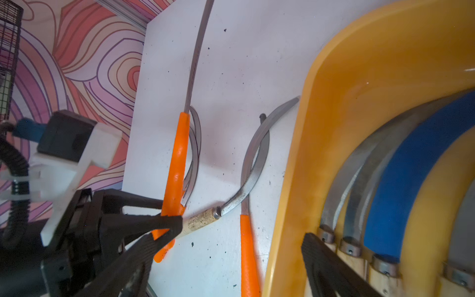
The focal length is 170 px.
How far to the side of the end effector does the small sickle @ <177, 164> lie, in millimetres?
left by 64 mm
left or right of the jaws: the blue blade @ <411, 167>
right
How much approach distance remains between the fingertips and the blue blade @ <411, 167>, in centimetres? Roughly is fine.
roughly 6 cm
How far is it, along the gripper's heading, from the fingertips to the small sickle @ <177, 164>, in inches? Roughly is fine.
roughly 4 in
